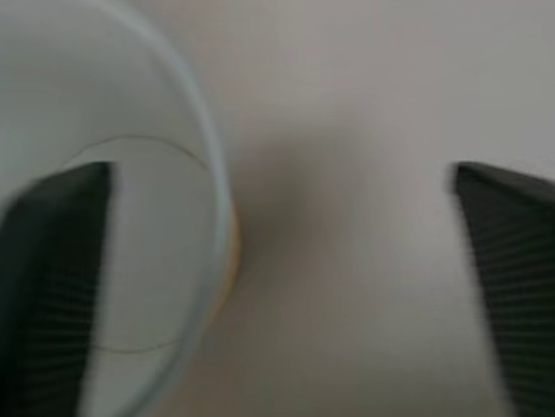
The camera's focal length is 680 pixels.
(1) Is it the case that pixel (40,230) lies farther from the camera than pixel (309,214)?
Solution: No.
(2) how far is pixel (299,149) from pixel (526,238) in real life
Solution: 3.4 inches.
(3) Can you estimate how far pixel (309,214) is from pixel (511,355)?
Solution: 3.0 inches.
